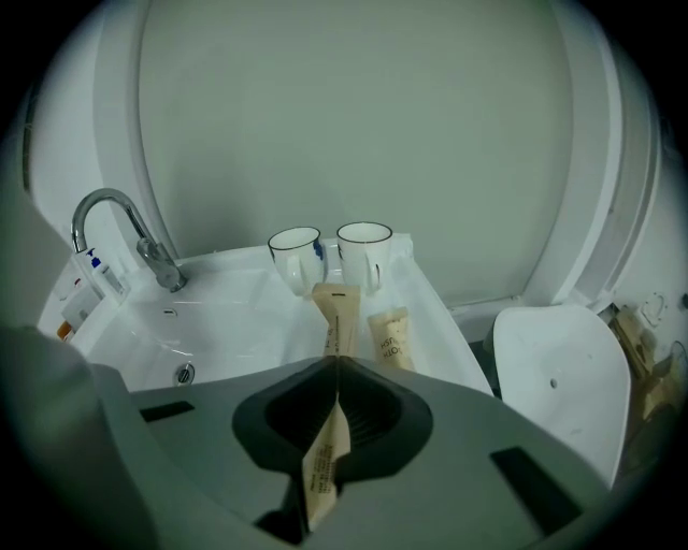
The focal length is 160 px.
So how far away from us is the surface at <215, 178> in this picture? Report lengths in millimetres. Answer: Approximately 325 mm.
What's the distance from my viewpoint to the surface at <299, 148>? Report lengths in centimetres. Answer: Depth: 30.6 cm.
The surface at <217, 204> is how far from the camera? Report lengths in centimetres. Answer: 36.4 cm or so.
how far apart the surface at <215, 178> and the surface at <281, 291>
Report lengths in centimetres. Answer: Around 36.5 cm, point to point.
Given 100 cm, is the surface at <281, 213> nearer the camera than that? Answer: yes
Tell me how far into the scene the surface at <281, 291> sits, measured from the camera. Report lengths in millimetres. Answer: I'd say 276 mm.
